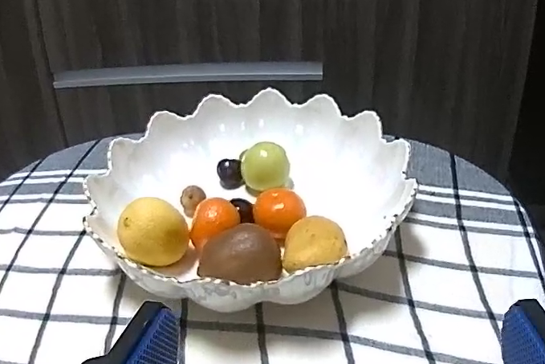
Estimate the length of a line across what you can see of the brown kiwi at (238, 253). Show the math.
Physical size ~ 5.9 cm
Edge pixels: (201, 253), (280, 253)
Size in pixels = 280 - 201 = 79 px
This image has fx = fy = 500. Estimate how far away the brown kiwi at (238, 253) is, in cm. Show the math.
Depth = focal length * physical size / size in pixels = 500 * 5.9 / 79 = 37.3 cm
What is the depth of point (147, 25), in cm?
88.4
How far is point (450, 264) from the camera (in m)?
0.411
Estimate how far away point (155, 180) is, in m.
0.467
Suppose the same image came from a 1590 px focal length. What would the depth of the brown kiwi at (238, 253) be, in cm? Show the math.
Depth = focal length * physical size / size in pixels = 1590 * 5.9 / 79 = 118.7 cm
